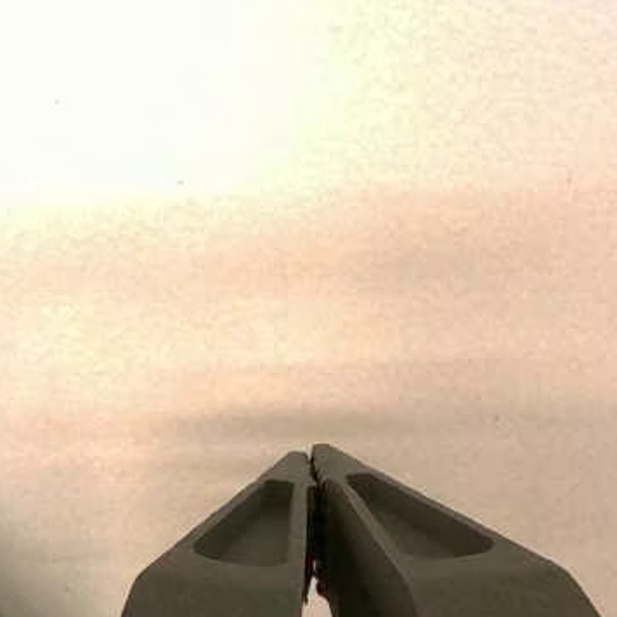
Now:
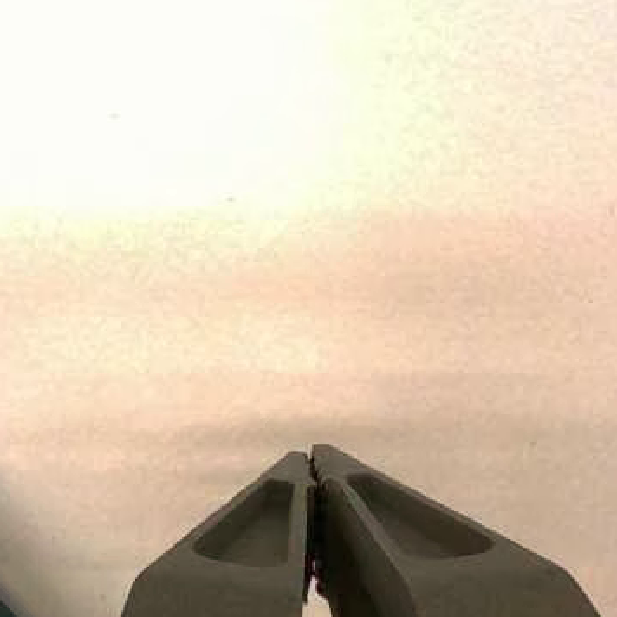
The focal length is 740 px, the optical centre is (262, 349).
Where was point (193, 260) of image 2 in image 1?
[145, 246]
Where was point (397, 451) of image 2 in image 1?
[360, 431]
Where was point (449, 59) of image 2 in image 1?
[399, 30]
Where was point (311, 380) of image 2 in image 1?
[269, 363]
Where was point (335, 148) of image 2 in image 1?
[285, 125]
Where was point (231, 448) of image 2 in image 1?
[191, 434]
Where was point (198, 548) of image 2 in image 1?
on the gripper
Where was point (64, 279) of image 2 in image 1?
[15, 270]
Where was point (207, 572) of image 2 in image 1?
on the gripper
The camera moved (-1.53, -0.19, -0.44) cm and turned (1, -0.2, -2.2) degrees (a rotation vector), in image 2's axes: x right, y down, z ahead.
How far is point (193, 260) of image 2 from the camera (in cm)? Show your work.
Match in image 1: (145, 246)
Lens distortion: small
Corrected for the turn = (145, 246) rotated by (-1, 0.2, 2.2) degrees = (152, 255)
Shift in x = 152 - 193 = -41 px
Pixels from centre = 152 - 262 = -110 px
Depth = (focal length * move right - pixels from centre * move ahead) / shift = (740 * (-1.53) - (-110) * (-0.44)) / (-41) = (-1132.2 - 48.4) / (-41) = -1180.6 / (-41) = 28.8 cm
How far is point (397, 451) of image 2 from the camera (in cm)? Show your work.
Match in image 1: (360, 431)
Lens distortion: small
Corrected for the turn = (360, 431) rotated by (-1, 0.2, 2.2) degrees = (359, 448)
Shift in x = 359 - 397 = -38 px
Pixels from centre = 359 - 262 = 97 px
Depth = (focal length * move right - pixels from centre * move ahead) / shift = (740 * (-1.53) - 97 * (-0.44)) / (-38) = (-1132.2 - (-42.68)) / (-38) = -1089.52 / (-38) = 28.7 cm
